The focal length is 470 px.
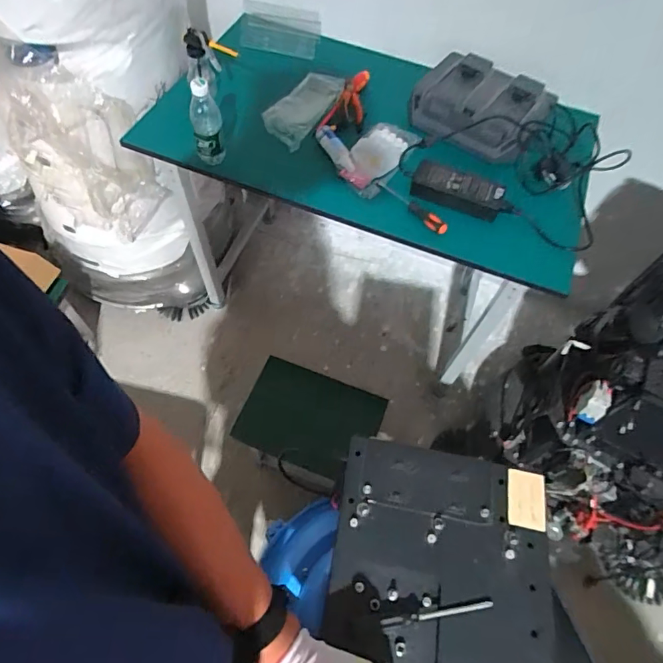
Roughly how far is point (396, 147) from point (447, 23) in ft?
0.919

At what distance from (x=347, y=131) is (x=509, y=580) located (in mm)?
952

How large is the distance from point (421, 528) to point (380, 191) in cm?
71.0

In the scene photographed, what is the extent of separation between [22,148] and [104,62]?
1.106ft

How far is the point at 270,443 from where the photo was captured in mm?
1165

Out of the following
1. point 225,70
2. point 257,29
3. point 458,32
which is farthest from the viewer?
point 257,29

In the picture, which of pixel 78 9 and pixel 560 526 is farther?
pixel 560 526

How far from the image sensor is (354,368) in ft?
5.374

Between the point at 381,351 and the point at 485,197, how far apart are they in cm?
78.7

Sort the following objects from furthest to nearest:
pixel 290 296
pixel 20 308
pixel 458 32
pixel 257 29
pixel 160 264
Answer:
1. pixel 290 296
2. pixel 160 264
3. pixel 257 29
4. pixel 458 32
5. pixel 20 308

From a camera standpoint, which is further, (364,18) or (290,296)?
(290,296)

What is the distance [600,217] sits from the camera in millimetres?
1464

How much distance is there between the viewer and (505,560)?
1.636 feet

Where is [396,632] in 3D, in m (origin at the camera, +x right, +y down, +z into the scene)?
(0.062, 0.290, 0.466)

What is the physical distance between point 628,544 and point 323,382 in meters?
0.859

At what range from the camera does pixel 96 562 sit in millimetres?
257

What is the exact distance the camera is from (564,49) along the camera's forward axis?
3.435 ft

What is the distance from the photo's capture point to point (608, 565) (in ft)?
4.240

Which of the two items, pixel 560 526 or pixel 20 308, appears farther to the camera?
pixel 560 526

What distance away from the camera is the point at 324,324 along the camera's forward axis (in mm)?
1690

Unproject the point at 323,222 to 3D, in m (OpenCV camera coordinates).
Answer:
(-0.033, -0.433, 1.856)

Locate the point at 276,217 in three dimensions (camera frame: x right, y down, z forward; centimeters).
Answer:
(-22.4, -46.0, 188.7)

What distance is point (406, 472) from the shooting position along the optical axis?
532 millimetres
